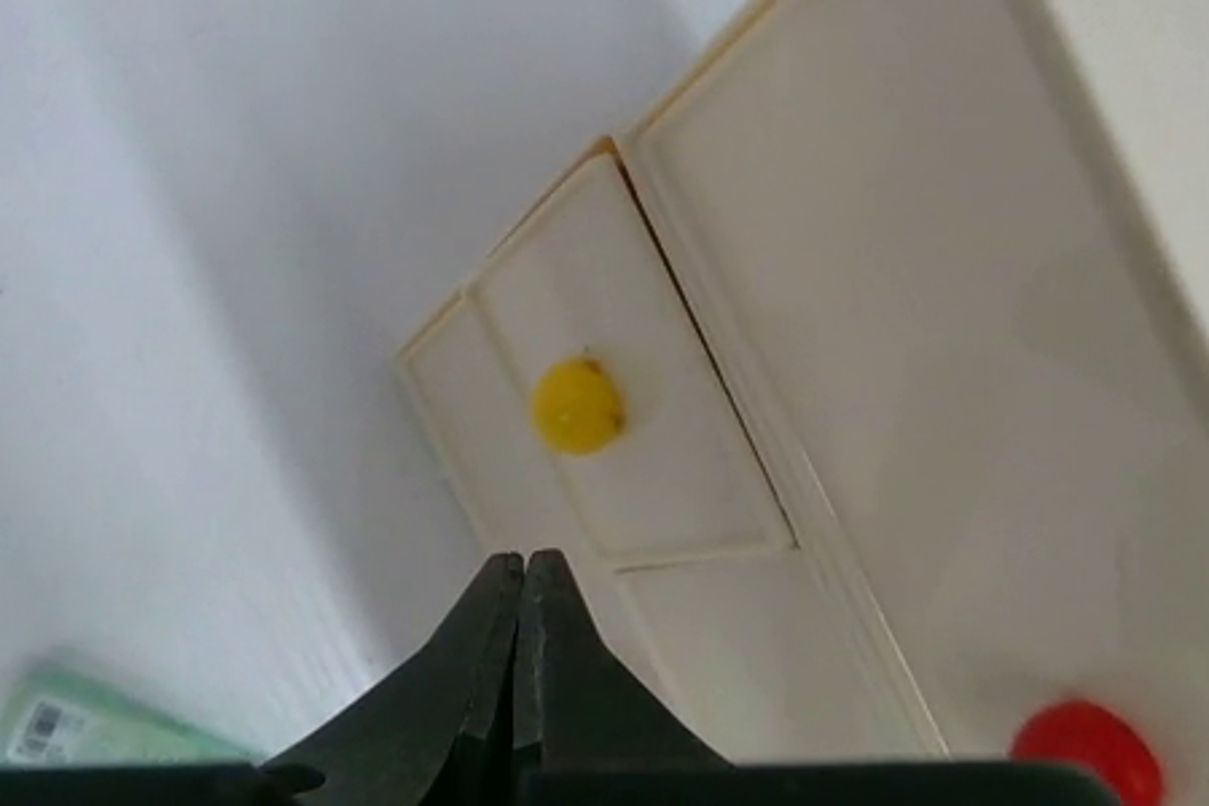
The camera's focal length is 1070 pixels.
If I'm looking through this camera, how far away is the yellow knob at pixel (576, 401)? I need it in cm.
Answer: 20.9 cm.
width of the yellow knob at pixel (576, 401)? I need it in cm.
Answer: I'd say 1.9 cm.
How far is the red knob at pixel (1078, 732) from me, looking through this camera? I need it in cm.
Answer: Depth: 14.1 cm.
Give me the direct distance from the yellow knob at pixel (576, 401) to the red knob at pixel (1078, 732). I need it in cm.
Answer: 10.6 cm or so.
